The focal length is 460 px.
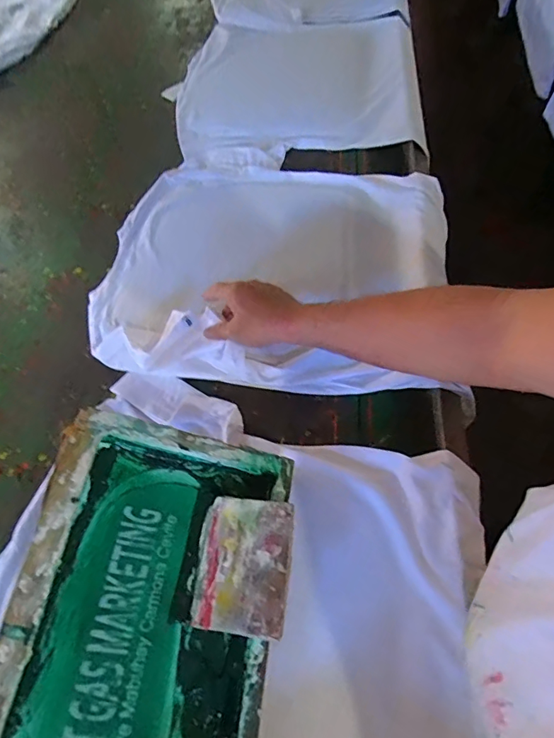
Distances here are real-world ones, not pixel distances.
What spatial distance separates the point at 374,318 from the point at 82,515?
360 millimetres

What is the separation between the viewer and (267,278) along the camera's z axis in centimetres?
72.7

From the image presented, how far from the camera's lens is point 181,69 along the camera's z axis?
1.15 m

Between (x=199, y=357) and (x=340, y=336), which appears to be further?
(x=199, y=357)

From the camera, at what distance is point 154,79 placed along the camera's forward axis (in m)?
1.08

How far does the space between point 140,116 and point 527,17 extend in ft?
3.68

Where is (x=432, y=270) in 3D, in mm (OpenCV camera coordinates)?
(241, -153, 719)

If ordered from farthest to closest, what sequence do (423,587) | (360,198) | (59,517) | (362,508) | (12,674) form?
1. (360,198)
2. (362,508)
3. (423,587)
4. (59,517)
5. (12,674)

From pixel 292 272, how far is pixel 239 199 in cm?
19.1

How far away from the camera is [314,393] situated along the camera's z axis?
0.64m

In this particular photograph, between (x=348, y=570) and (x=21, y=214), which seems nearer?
(x=348, y=570)

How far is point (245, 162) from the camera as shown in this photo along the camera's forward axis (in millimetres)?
895

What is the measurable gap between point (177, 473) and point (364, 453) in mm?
226

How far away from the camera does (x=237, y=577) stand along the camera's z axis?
0.46 m

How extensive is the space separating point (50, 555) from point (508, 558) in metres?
0.40

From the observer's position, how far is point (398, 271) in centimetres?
70.8

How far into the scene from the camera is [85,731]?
1.303 feet

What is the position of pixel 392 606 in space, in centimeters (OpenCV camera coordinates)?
(12.3, 25.4, 49.0)

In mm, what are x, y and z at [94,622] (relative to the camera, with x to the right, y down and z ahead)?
(-170, 237, 432)

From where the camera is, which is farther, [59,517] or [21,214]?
[21,214]

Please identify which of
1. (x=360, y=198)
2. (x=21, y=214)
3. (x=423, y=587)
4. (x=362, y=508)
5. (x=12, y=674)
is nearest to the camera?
(x=12, y=674)

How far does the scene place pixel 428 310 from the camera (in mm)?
461

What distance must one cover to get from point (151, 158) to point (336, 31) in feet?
1.97
